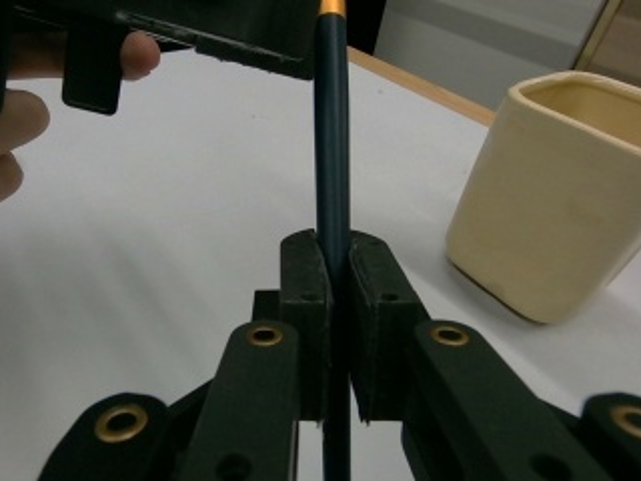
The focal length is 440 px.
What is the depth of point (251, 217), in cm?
29.1
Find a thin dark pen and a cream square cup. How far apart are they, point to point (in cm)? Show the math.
Thin dark pen: pixel (331, 55), depth ≈ 8.3 cm
Cream square cup: pixel (597, 149), depth ≈ 17.9 cm
Offset in the image plane ≈ 11.9 cm
Depth offset = 17.9 − 8.3 = 9.6 cm
Distance = √(offset in the image plane² + depth offset²) = √(11.9² + 9.6²) = 15.3 cm
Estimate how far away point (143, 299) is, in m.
0.23
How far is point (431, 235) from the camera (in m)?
0.29
